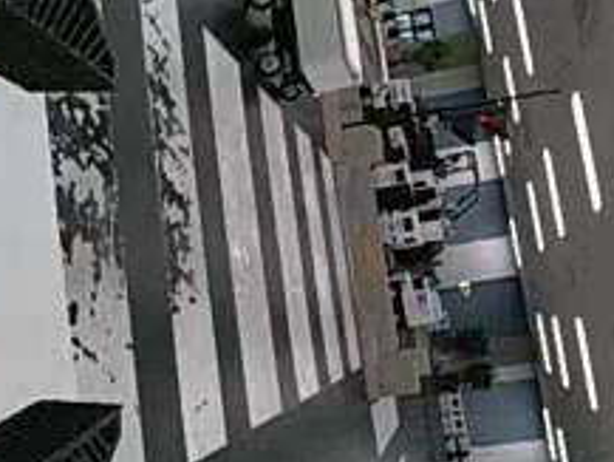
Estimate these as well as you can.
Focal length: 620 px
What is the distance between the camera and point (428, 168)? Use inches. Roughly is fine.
408
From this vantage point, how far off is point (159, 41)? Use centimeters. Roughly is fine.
295
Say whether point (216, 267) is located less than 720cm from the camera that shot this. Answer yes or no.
yes
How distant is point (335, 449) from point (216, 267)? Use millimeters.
2359
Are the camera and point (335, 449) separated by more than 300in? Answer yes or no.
no
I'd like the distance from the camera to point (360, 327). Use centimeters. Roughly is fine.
672
